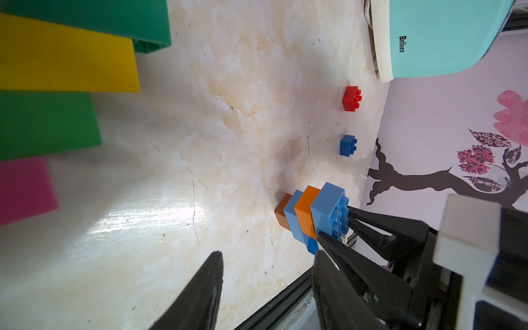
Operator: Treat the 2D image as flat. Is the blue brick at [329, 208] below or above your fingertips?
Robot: above
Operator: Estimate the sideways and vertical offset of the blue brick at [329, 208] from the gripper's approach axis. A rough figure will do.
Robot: right by 56 mm / down by 22 mm
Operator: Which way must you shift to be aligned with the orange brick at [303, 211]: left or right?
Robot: right
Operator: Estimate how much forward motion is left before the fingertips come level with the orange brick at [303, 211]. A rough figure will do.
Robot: 77 mm
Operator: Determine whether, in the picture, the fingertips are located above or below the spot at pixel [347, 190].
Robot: below
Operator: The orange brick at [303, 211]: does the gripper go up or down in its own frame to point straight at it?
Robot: down
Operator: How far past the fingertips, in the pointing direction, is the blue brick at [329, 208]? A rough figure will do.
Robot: 65 mm
